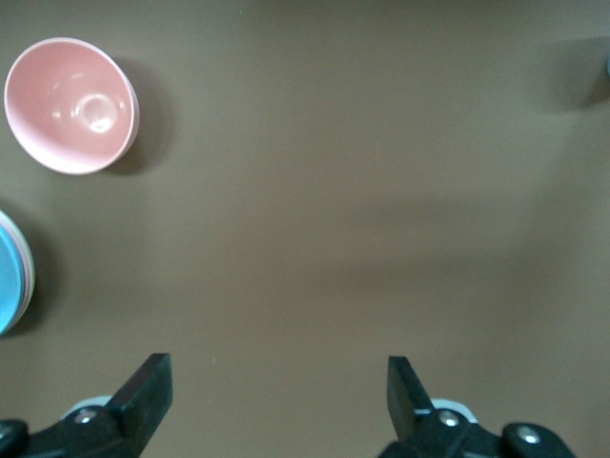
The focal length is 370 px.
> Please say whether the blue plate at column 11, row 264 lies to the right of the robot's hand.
Nope.
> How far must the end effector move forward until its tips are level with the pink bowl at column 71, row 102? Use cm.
28.4 cm.
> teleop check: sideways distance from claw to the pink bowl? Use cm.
Left by 26.0 cm.
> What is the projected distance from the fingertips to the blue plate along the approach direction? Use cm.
28.1 cm.
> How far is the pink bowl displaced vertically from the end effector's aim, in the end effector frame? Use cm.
Up by 17.6 cm.
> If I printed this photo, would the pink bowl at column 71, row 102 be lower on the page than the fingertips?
Nope.
